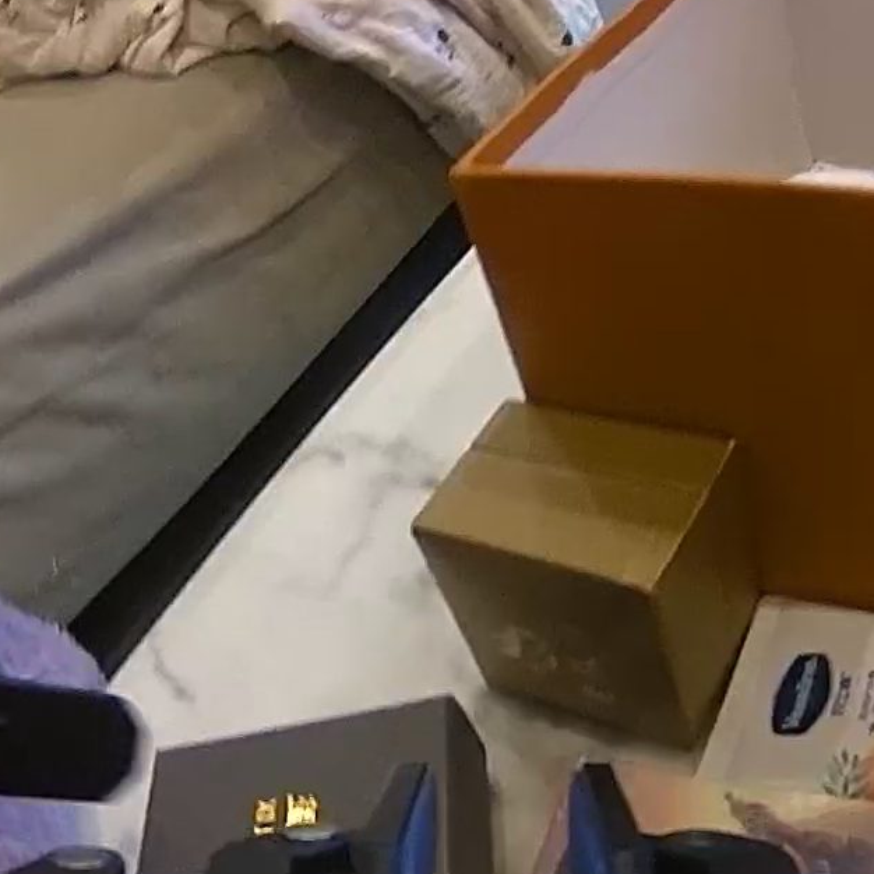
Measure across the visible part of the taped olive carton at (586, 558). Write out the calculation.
Real size ≈ 6.8 cm
Edges: (549, 708), (620, 422)
Size in pixels = √((620 − 549)² + (708 − 422)²) = 295 px
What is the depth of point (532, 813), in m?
0.230
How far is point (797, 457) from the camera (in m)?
0.205
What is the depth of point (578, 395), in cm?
22.6
